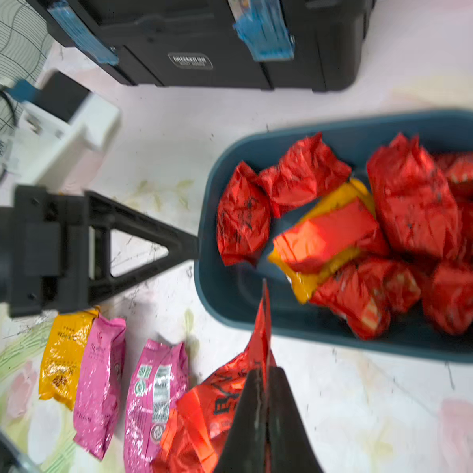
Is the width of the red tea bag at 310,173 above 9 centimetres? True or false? False.
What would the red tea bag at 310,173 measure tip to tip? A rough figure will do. 7 centimetres.
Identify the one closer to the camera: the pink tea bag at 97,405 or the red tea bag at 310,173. The red tea bag.
